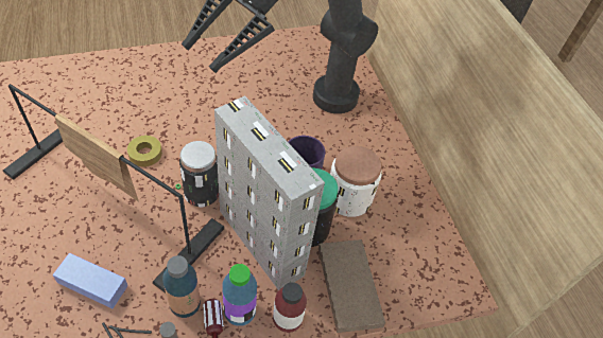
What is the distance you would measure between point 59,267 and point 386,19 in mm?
952

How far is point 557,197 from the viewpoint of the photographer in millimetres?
844

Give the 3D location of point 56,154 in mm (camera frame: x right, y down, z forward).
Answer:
(-496, -30, 1014)

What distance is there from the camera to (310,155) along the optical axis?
104.1cm

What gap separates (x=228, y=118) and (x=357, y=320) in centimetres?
38.3

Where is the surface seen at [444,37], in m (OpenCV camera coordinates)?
(0.286, -0.265, 1.085)

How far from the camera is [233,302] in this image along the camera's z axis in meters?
0.77

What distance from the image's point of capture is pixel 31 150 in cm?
99.8

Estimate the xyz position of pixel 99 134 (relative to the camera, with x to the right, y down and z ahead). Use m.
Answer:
(-0.423, -0.073, 1.057)

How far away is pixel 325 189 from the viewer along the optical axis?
0.86m

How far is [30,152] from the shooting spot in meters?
1.00

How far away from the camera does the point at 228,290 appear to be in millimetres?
760

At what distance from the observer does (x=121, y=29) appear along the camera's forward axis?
8.831ft

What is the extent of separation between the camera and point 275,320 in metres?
0.83

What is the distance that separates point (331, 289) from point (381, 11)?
0.78 m
